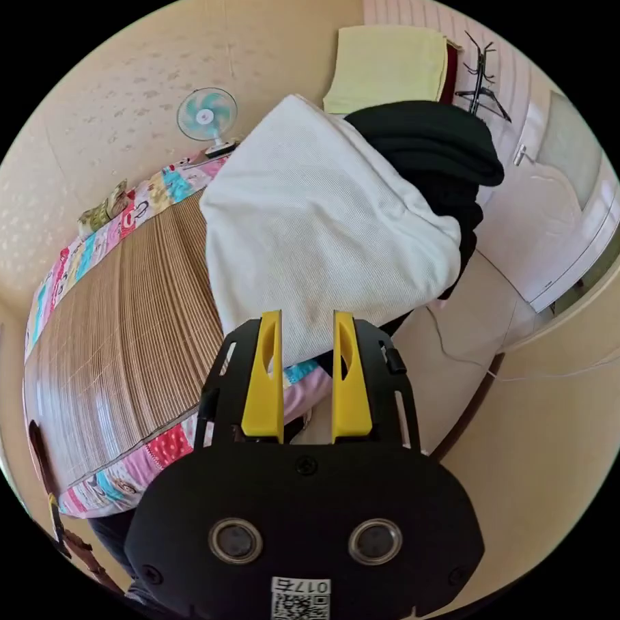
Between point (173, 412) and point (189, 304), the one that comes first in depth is point (173, 412).
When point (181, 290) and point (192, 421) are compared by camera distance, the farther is point (181, 290).
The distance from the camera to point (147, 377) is 43 cm.
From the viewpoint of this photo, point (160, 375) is 44 cm away.
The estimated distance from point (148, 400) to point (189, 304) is 33 cm.
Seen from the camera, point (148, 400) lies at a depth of 40 cm.
